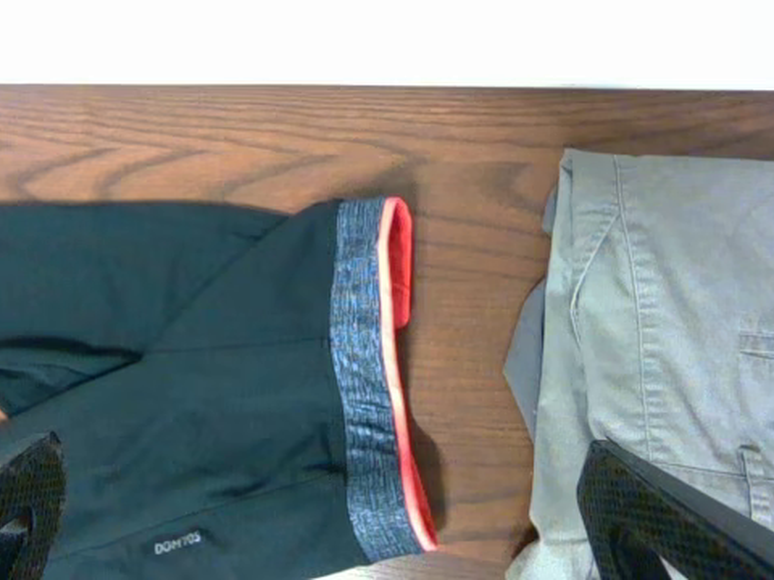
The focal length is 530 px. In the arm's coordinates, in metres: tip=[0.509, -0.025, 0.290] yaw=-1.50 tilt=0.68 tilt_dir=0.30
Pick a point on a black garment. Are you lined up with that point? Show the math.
Black garment: pixel (160, 327)
Spot straight below the gripper: (397, 428)
Gap right in the picture: about -0.191 m
Gap up in the picture: about 0.078 m
Picture right, in the arm's axes = (cos(yaw), sin(yaw)) = (cos(-1.50), sin(-1.50)) = (0.071, -0.997)
Picture up, in the arm's axes = (-sin(yaw), cos(yaw)) = (0.997, 0.071)
Move = gap right * picture right + gap up * picture up = -0.191 * (0.071, -0.997) + 0.078 * (0.997, 0.071) = (0.064, 0.196) m
Target = tip + move = (0.509, -0.025) + (0.064, 0.196) = (0.573, 0.171) m
Length of the move = sqrt(0.064^2 + 0.196^2) = 0.206 m
Lined up (within 0.02 m)? 0.206 >= 0.02, so no
